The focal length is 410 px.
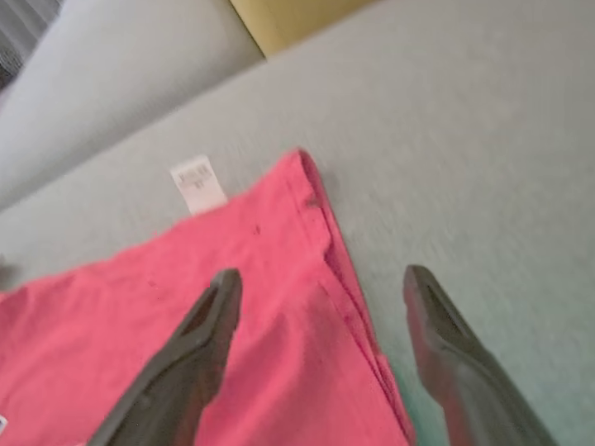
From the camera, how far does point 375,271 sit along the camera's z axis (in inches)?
7.84

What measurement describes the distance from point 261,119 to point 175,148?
0.277 ft

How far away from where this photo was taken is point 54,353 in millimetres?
244

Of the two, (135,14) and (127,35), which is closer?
(127,35)

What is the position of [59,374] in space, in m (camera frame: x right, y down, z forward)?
(-0.137, 0.088, 0.233)

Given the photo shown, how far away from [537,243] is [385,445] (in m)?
0.11

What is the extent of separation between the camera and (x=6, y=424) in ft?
0.75

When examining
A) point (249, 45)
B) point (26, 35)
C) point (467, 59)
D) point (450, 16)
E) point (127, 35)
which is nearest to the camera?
point (467, 59)

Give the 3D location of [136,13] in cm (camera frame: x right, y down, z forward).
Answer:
(-31.7, -41.4, 83.9)

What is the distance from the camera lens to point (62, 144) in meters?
0.62

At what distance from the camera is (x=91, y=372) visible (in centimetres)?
22.4

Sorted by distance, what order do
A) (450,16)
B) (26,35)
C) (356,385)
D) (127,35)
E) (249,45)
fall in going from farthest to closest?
1. (26,35)
2. (127,35)
3. (249,45)
4. (450,16)
5. (356,385)

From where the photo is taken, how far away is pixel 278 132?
1.014ft

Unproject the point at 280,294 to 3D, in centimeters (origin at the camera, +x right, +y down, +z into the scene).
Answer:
(-0.8, 3.6, 20.0)

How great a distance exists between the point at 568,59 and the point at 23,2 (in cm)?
391.0

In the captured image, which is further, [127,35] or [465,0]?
[127,35]

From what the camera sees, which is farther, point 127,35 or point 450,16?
point 127,35

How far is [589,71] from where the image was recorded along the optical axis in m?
0.23

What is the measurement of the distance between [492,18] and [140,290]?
314 millimetres

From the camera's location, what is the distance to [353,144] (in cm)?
26.6

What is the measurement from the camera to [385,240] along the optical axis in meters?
0.21

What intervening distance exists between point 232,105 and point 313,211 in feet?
0.63

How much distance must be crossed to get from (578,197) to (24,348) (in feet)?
1.07
